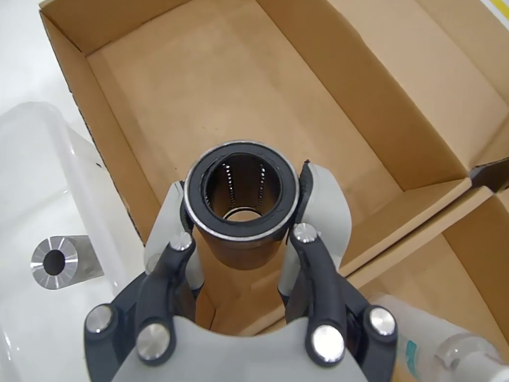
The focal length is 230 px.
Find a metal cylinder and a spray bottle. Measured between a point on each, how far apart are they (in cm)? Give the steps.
Metal cylinder: at (56, 261), depth: about 16.7 cm
Spray bottle: at (459, 364), depth: about 9.6 cm
Offset across the image: about 23.9 cm
Depth offset = 16.7 - 9.6 = 7.1 cm
Distance = sqrt(offset across the image^2 + depth offset^2) = sqrt(23.9^2 + 7.1^2) = 24.9 cm
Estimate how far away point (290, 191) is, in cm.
10.5
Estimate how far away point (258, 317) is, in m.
0.138
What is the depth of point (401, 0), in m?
0.257
